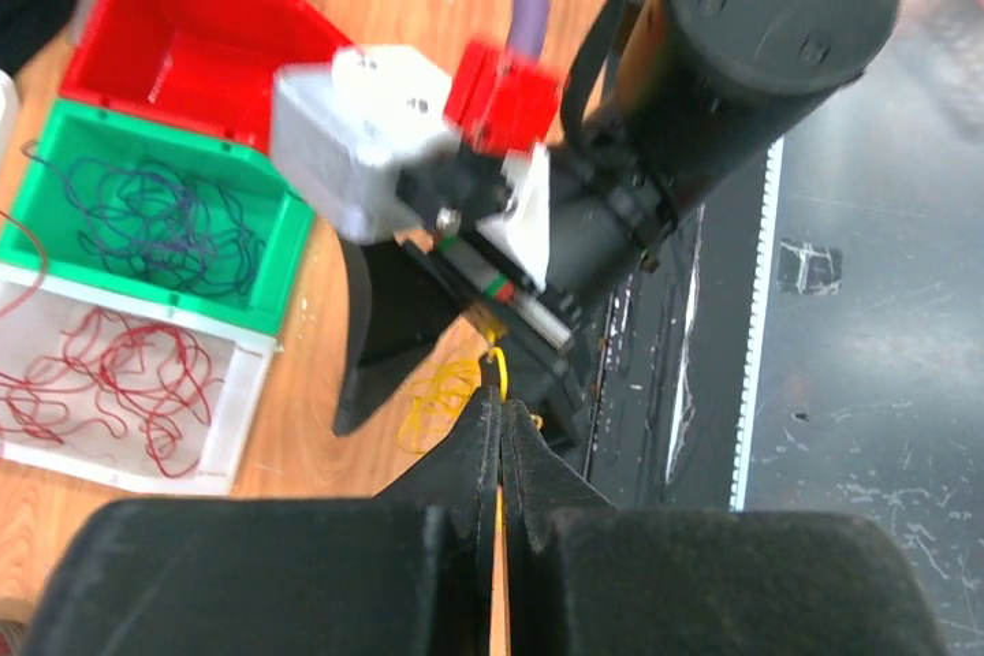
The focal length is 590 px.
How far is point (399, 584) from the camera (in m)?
0.033
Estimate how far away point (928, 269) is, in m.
0.515
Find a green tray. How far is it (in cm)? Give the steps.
Pixel: (103, 135)
Edges: (139, 298), (185, 132)
Apparent size = √((185 - 139)² + (298 - 132)²) = 172 px
Actual size ≈ 12.0 cm
Distance = focal length · actual size / apparent size = 590 · 12.0 / 172 = 41.2 cm
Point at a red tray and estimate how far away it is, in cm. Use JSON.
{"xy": [175, 62], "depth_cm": 49.2}
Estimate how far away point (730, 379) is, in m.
0.489
